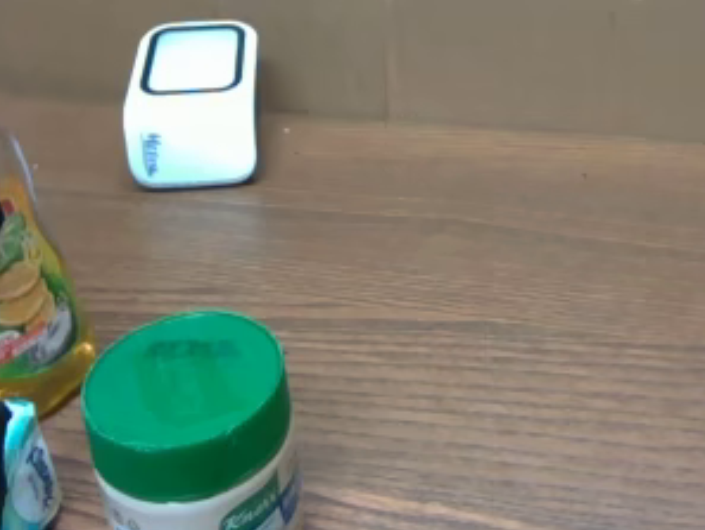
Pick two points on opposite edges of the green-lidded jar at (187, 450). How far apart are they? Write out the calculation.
True span ~ 6.1 cm
Opposite edges: (93, 461), (292, 439)
Span in the image = sqrt((292 - 93)**2 + (461 - 439)**2) = 200 px
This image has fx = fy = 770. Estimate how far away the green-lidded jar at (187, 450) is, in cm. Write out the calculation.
Depth = focal length * true span / span in the image = 770 * 6.1 / 200 = 23.5 cm
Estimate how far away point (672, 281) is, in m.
0.437
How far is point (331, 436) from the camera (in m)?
0.338
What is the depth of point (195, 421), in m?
0.235
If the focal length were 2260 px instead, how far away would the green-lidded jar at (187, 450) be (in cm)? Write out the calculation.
Depth = focal length * true span / span in the image = 2260 * 6.1 / 200 = 68.9 cm
